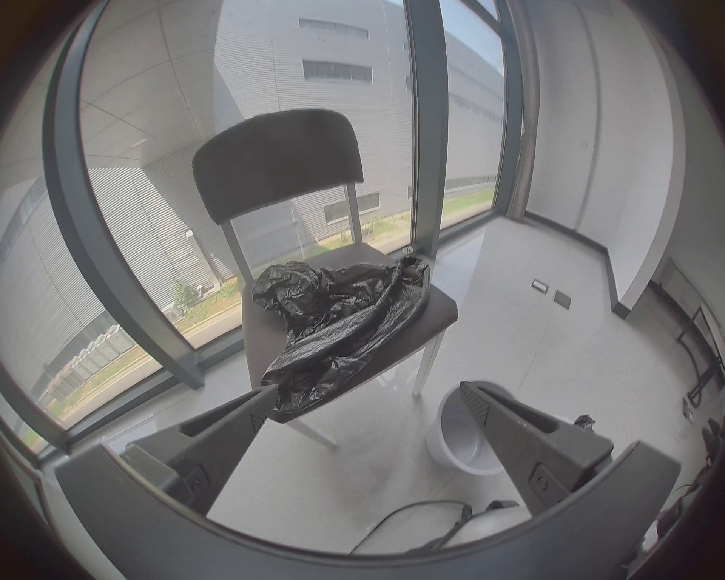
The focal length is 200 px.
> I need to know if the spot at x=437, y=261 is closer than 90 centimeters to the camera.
no
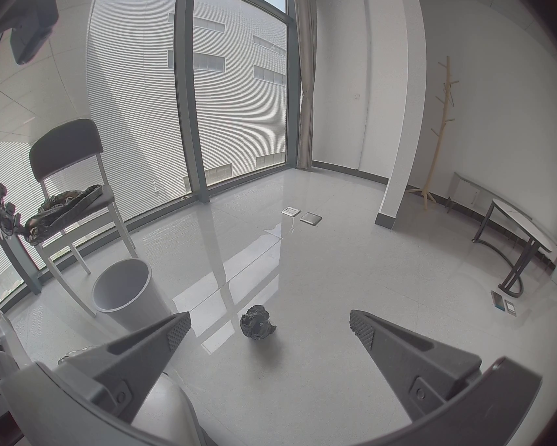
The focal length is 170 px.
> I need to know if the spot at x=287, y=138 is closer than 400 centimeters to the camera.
yes
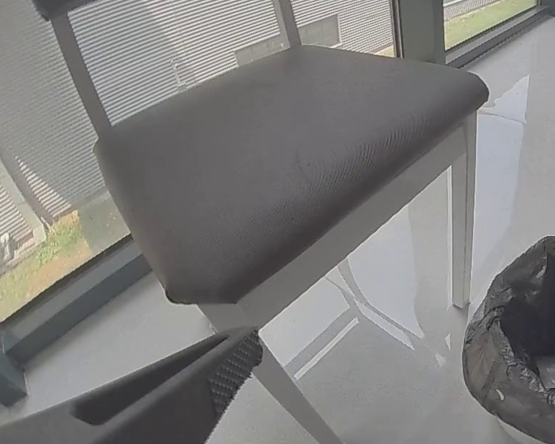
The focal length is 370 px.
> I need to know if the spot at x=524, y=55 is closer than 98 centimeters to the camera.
no
